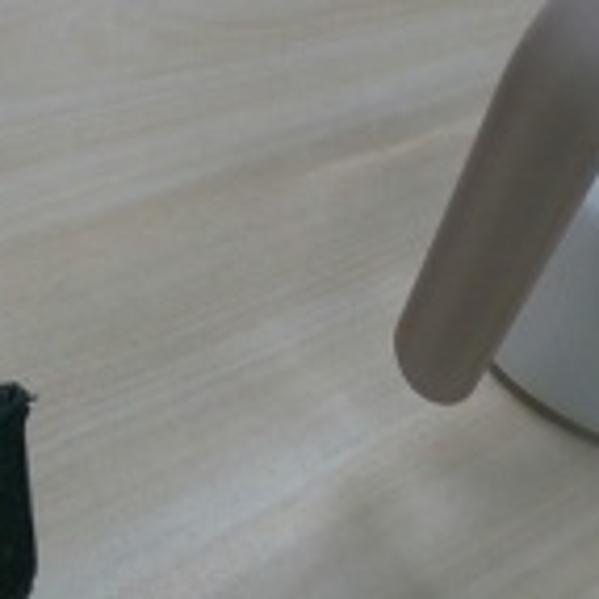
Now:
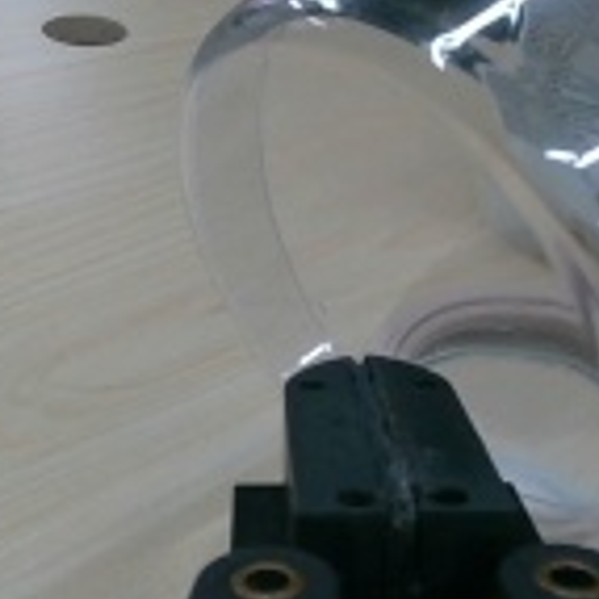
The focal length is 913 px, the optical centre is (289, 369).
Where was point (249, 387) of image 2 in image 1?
[391, 42]
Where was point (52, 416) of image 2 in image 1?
[165, 41]
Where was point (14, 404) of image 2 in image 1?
[122, 24]
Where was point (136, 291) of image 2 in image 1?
out of view
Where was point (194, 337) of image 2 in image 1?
out of view
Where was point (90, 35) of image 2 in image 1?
out of view
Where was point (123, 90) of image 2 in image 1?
out of view
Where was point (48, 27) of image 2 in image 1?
out of view
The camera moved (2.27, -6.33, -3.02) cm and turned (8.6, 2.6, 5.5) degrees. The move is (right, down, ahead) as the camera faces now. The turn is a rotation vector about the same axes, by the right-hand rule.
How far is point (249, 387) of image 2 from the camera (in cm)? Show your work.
Match in image 1: (391, 42)
Lens distortion: small
Without the rotation = (391, 42) rotated by (-8.6, -2.6, -5.5) degrees = (322, 185)
Disparity in y = 185 - 387 = -202 px
Pixels from centre = 185 - 369 = -184 px
Depth = (focal length · move down - pixels from centre · move ahead) / disparity = (913 · (-6.33) - (-184) · (-3.02)) / (-202) = (-5779.29 - 555.68) / (-202) = -6334.97 / (-202) = 31.4 cm
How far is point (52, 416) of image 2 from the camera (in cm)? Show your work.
Match in image 1: (165, 41)
Lens distortion: small
Without the rotation = (165, 41) rotated by (-8.6, -2.6, -5.5) degrees = (105, 201)
Disparity in y = 201 - 416 = -215 px
Pixels from centre = 201 - 369 = -168 px
Depth = (focal length · move down - pixels from centre · move ahead) / disparity = (913 · (-6.33) - (-168) · (-3.02)) / (-215) = (-5779.29 - 507.36) / (-215) = -6286.65 / (-215) = 29.2 cm
